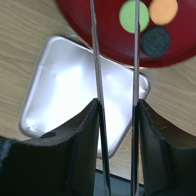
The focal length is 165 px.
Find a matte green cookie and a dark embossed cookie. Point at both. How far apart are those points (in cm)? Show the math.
Matte green cookie: at (133, 16), depth ≈ 23.3 cm
Dark embossed cookie: at (155, 41), depth ≈ 24.5 cm
Gap in the image plane ≈ 4.7 cm
Depth gap = 24.5 - 23.3 = 1.2 cm
Total distance = √(gap in the image plane² + depth gap²) = √(4.7² + 1.2²) = 4.9 cm
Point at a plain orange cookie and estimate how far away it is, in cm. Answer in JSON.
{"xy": [163, 10], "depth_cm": 23.0}
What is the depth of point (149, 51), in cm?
24.9
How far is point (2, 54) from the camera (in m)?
0.237
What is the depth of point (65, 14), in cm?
22.0
